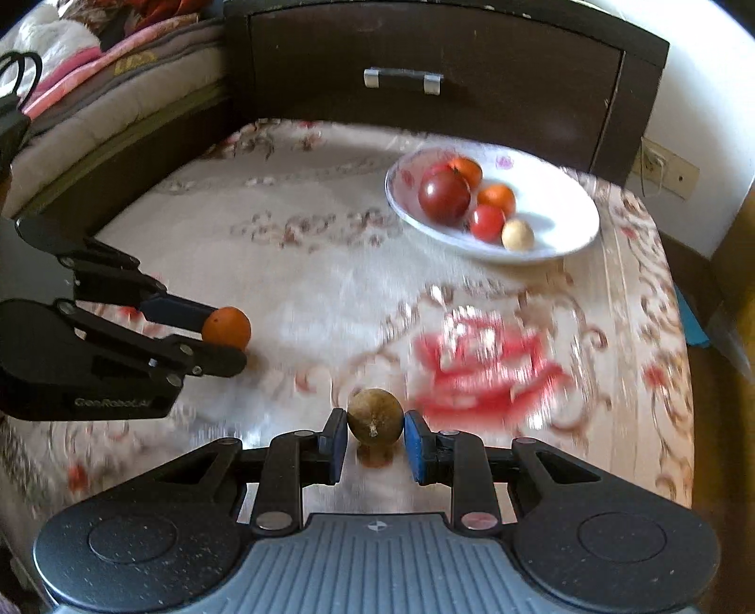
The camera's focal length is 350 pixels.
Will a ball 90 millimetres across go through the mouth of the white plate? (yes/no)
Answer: yes
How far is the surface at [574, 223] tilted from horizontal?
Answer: approximately 43°
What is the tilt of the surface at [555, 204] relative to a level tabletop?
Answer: approximately 34°
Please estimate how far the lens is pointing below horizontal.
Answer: approximately 49°
